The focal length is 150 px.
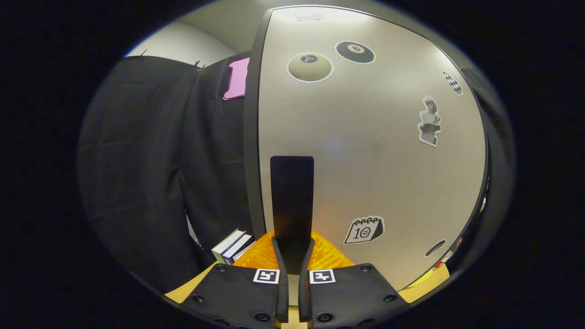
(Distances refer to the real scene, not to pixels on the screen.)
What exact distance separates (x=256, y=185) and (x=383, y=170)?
0.397 ft

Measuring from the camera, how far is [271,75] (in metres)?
0.120

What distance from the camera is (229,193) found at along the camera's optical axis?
63.4 cm

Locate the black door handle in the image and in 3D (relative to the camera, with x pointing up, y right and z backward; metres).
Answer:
(291, 205), at (-0.031, -0.004, -0.110)

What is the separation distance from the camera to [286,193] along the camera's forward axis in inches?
4.30

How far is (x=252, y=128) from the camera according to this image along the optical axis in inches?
5.04

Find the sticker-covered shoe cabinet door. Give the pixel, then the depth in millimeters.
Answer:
[374, 151], 122 millimeters

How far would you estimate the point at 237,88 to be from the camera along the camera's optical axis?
1.885 ft

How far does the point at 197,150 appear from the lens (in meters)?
0.637

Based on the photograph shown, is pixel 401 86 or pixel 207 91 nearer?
pixel 401 86

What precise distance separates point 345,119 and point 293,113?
4.6cm

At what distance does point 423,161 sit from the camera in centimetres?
11.6

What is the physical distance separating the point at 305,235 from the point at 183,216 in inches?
33.45

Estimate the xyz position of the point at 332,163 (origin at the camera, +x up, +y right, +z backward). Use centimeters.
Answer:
(0.7, 3.1, -12.9)

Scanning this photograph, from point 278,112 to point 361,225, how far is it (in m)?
0.154

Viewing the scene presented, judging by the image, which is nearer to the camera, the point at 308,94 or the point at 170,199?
the point at 308,94

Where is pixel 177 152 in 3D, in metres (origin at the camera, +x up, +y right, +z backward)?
(0.111, -0.653, -0.625)

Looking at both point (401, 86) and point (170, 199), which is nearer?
point (401, 86)

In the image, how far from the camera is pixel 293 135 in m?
0.127
